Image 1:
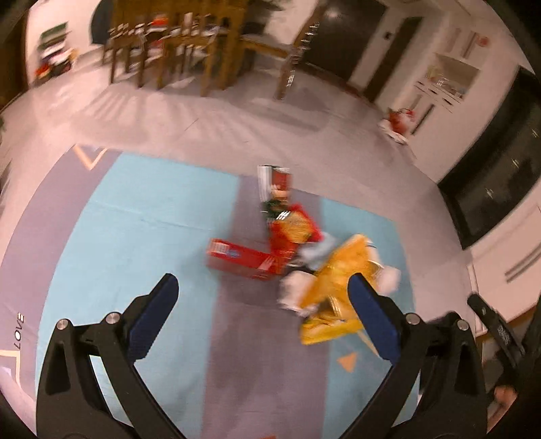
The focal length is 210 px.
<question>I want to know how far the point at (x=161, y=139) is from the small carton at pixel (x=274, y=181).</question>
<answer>801 mm.</answer>
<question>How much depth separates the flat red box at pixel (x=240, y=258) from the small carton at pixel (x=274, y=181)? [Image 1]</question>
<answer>57 mm.</answer>
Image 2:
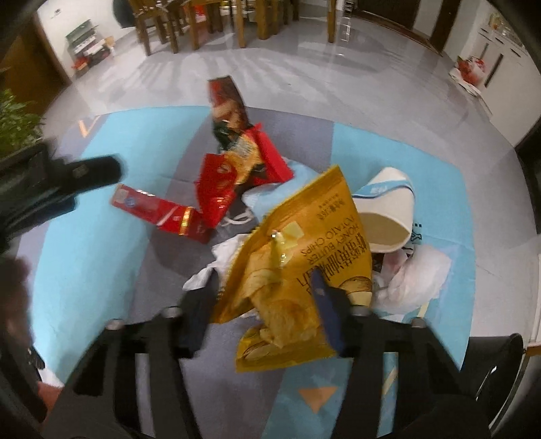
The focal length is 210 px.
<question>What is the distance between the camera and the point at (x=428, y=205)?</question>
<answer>204 mm.</answer>
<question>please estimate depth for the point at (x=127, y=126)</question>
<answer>264 mm.</answer>
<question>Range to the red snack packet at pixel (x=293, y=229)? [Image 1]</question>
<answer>288 mm.</answer>
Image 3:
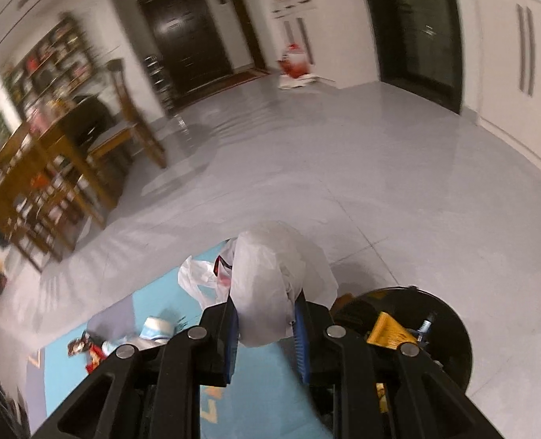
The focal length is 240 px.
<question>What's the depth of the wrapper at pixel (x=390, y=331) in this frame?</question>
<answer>293 mm.</answer>
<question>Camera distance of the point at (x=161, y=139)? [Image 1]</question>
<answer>840 mm.</answer>
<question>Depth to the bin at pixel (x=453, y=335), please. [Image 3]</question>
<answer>231 mm.</answer>
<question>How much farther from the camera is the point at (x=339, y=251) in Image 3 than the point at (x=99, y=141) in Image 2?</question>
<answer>514 mm.</answer>
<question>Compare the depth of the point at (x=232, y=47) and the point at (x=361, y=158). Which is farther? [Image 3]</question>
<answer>The point at (x=232, y=47).</answer>
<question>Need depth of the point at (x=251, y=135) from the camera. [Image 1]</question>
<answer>1042 mm.</answer>
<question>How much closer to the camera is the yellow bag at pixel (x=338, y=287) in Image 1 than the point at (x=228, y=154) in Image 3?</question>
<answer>1237 mm.</answer>
